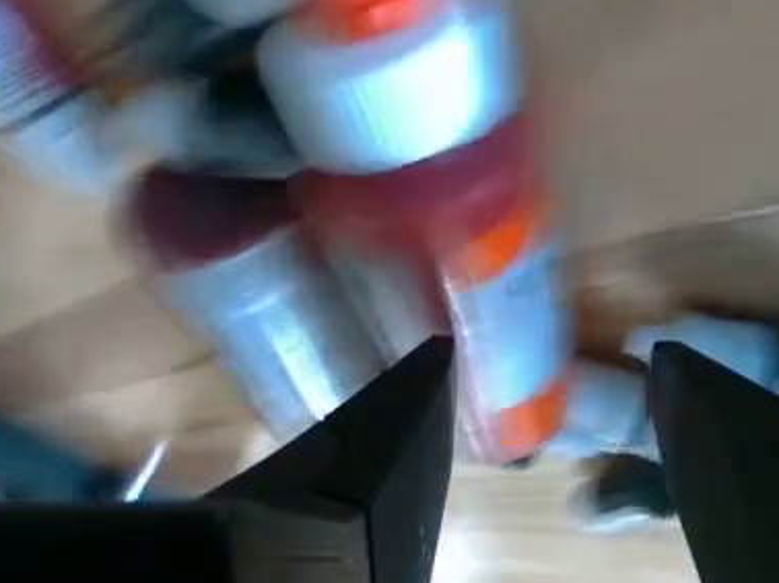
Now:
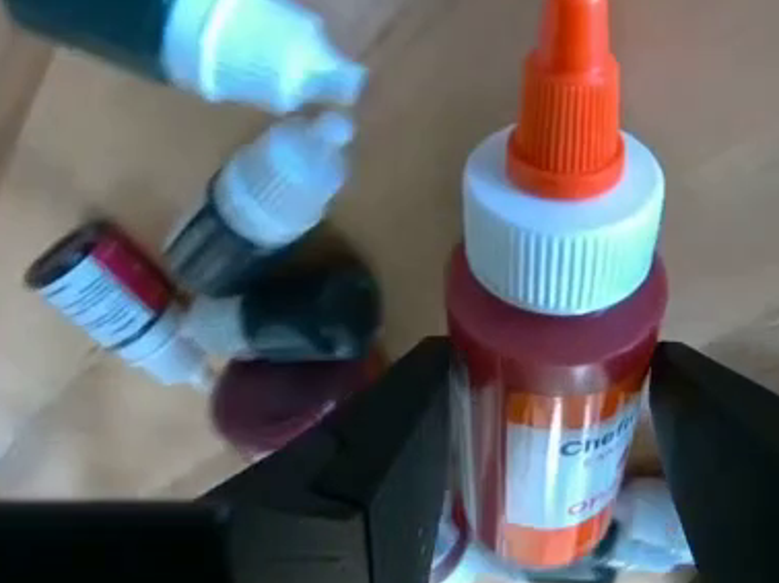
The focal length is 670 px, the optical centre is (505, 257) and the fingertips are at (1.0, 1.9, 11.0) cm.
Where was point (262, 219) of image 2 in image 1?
out of view
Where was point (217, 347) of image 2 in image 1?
[142, 145]
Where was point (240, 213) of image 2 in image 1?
out of view
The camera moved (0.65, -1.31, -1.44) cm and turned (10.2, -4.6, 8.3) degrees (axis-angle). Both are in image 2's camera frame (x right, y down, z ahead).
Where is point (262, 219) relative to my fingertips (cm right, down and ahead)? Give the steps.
Same point in image 1: out of view, so can't triangulate
Depth by eye: about 10.9 cm
Right of the camera = (x - centre x) * depth / focal length = (262 - 505) * 10.9 / 670 = -4.0 cm
Down from the camera = (y - centre y) * depth / focal length = (219 - 257) * 10.9 / 670 = -0.6 cm
From the fingertips = (right, down, depth) - fingertips = (-4.0, -0.6, 10.9) - (1.0, 1.9, 11.0) = (-5.0, -2.5, -0.1) cm
If I closed now, would that point be between the fingertips? no
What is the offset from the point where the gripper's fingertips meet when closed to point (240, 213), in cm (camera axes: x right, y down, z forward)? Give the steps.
Same point in image 1: out of view, so can't triangulate
Depth by eye: about 11.0 cm
Right of the camera = (x - centre x) * depth / focal length = (240 - 505) * 11.0 / 670 = -4.4 cm
Down from the camera = (y - centre y) * depth / focal length = (213 - 257) * 11.0 / 670 = -0.7 cm
From the fingertips = (right, down, depth) - fingertips = (-4.4, -0.7, 11.0) - (1.0, 1.9, 11.0) = (-5.4, -2.6, 0.0) cm
If I closed now, would that point be between the fingertips? no
